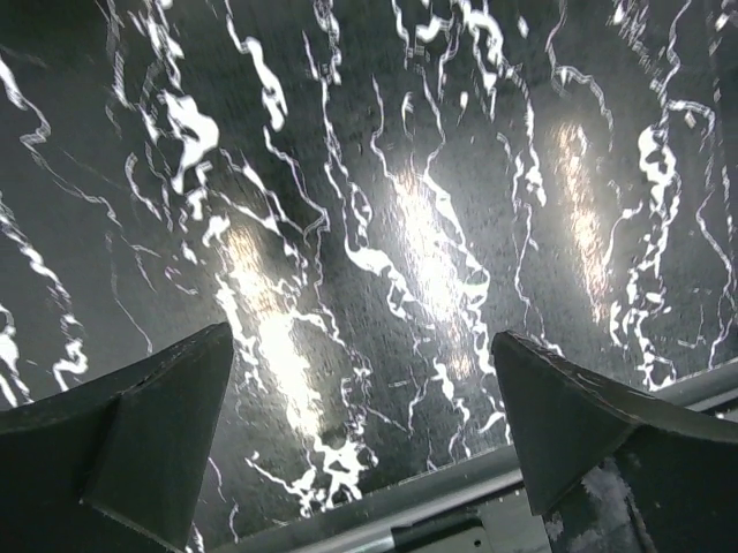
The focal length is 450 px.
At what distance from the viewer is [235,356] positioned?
309 mm

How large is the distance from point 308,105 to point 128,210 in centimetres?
13.1

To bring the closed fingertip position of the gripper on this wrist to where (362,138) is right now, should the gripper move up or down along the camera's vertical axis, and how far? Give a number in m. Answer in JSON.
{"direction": "up", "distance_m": 0.111}

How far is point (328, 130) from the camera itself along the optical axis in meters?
0.29

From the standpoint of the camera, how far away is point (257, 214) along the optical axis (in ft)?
0.96

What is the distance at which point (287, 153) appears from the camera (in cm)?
28.7

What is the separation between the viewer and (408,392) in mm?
332

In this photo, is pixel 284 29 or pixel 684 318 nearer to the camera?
pixel 284 29

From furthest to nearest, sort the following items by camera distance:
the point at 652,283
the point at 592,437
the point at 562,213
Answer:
the point at 652,283 → the point at 562,213 → the point at 592,437

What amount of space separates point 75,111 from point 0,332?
149mm

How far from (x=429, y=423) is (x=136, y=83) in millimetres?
301

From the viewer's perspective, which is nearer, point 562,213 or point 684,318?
point 562,213

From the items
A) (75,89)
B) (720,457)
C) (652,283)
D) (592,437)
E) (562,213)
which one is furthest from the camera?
(652,283)

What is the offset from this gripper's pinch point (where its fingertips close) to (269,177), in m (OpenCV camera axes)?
(-0.063, -0.085, 0.139)

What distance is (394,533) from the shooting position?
1.157 ft

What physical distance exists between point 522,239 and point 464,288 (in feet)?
0.18

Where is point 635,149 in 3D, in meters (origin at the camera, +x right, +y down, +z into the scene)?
(0.188, -0.094, 0.316)

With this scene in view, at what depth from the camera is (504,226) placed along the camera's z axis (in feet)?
1.03

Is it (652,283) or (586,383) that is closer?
(586,383)

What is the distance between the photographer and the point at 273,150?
0.28 m

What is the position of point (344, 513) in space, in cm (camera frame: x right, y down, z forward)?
(-2.1, 18.0, 34.6)

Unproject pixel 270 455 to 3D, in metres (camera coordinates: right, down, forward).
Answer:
(-0.073, 0.128, 0.328)

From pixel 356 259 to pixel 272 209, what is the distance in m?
0.07

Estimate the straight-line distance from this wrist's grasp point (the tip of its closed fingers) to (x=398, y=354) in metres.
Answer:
0.18

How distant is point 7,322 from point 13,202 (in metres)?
0.08

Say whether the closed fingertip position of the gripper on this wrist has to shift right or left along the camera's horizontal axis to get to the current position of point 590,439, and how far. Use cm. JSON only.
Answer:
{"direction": "right", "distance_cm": 4.5}

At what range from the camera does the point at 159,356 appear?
0.11 meters
